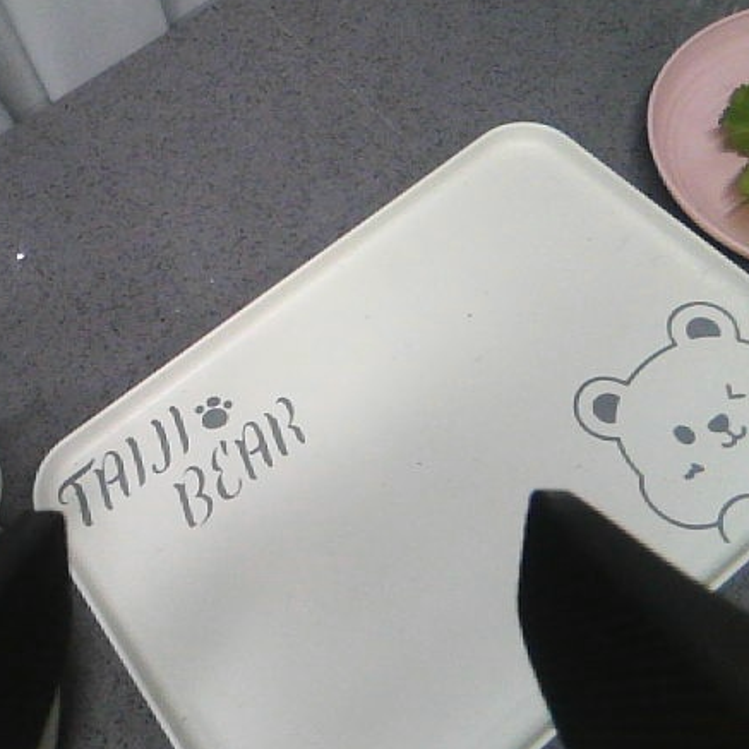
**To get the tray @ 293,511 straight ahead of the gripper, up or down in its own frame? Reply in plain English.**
Shift down.

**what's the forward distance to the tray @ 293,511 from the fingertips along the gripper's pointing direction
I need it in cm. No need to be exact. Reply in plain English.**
28 centimeters ahead.

